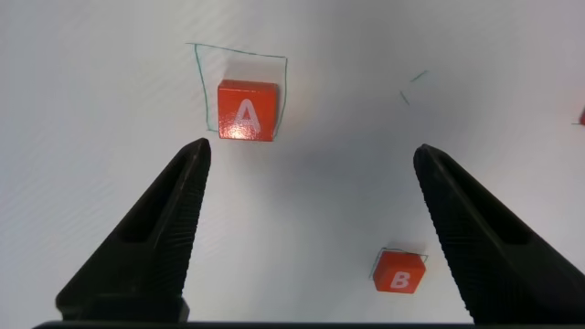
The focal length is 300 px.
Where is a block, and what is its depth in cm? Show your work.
Location: (247, 97)
Opposite edges: (218, 108), (277, 112)
Size in pixels = sqrt((277 - 218)^2 + (112 - 108)^2) = 59 px
Physical size: about 3.1 cm
Depth = focal length * physical size / size in pixels = 300 * 3.1 / 59 = 15.8 cm
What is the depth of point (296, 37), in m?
0.151
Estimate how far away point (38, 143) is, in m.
0.178
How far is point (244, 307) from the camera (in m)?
0.257
